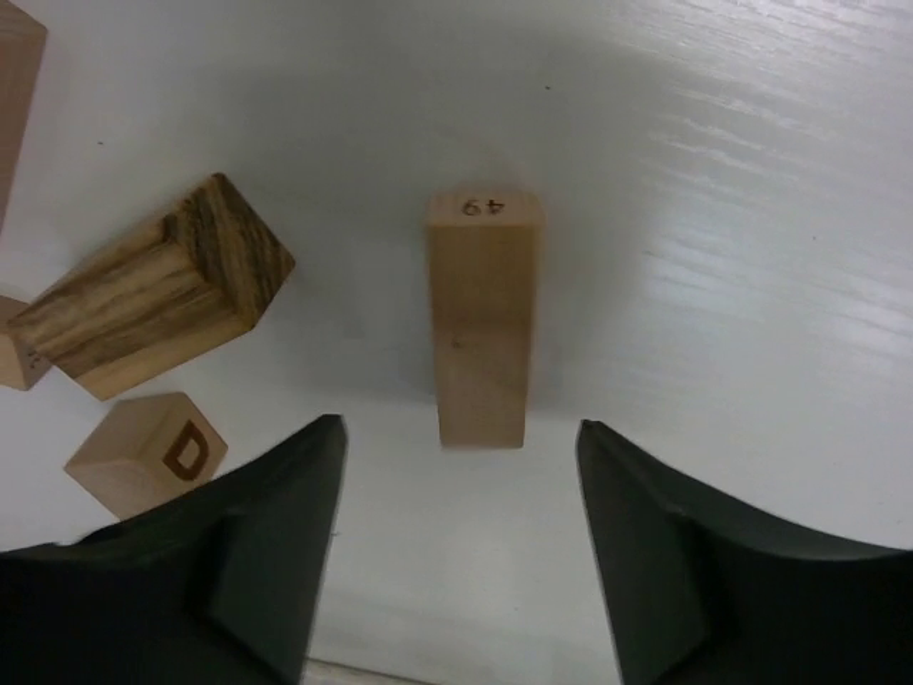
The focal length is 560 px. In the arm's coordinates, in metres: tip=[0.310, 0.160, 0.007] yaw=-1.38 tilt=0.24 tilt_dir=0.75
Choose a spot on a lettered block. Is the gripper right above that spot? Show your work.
Lettered block: pixel (153, 450)
Where the gripper would land: (459, 415)
Gap right in the picture ≈ -0.096 m
Gap up in the picture ≈ -0.023 m
Picture right, in the arm's axes = (cos(yaw), sin(yaw)) = (cos(-1.38), sin(-1.38)) = (0.190, -0.982)
Picture up, in the arm's axes = (-sin(yaw), cos(yaw)) = (0.982, 0.190)
Move = gap right × picture right + gap up × picture up = -0.096 × (0.190, -0.982) + (-0.023) × (0.982, 0.190) = (-0.041, 0.090) m
New position = tip + move = (0.310, 0.160) + (-0.041, 0.090) = (0.269, 0.250) m
Distance to move = √((-0.041)² + 0.090²) = 0.099 m
Lined up (within 0.02 m)? 0.099 ≥ 0.02, so no
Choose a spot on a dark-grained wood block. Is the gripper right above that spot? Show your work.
Dark-grained wood block: pixel (191, 278)
Where the gripper would land: (459, 415)
Gap right in the picture ≈ -0.056 m
Gap up in the picture ≈ 0.047 m
Picture right, in the arm's axes = (cos(yaw), sin(yaw)) = (cos(-1.38), sin(-1.38)) = (0.190, -0.982)
Picture up, in the arm's axes = (-sin(yaw), cos(yaw)) = (0.982, 0.190)
Move = gap right × picture right + gap up × picture up = -0.056 × (0.190, -0.982) + 0.047 × (0.982, 0.190) = (0.036, 0.064) m
New position = tip + move = (0.310, 0.160) + (0.036, 0.064) = (0.346, 0.224) m
Distance to move = √(0.036² + 0.064²) = 0.073 m
Lined up (within 0.02 m)? 0.073 ≥ 0.02, so no
